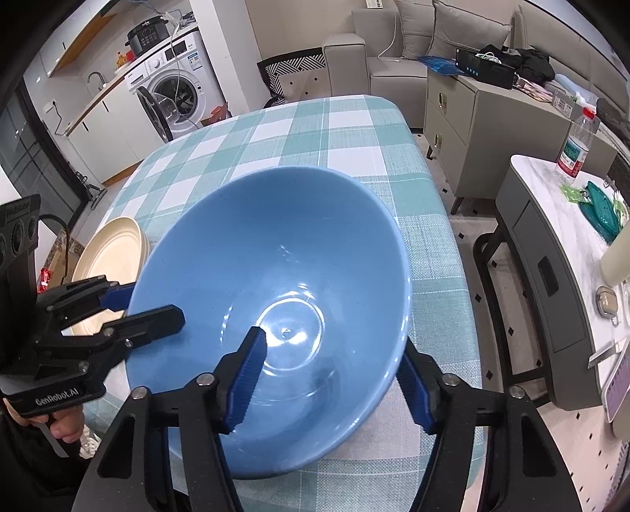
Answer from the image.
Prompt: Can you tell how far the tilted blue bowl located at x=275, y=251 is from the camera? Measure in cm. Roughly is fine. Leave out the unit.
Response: 17

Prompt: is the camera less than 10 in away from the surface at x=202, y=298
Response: Yes.

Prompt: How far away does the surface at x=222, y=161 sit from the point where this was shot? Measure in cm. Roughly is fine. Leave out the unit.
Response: 37

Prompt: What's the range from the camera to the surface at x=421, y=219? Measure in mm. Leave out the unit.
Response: 236

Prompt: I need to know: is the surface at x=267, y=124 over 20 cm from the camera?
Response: Yes.

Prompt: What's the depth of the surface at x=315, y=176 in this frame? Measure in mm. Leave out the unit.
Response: 132

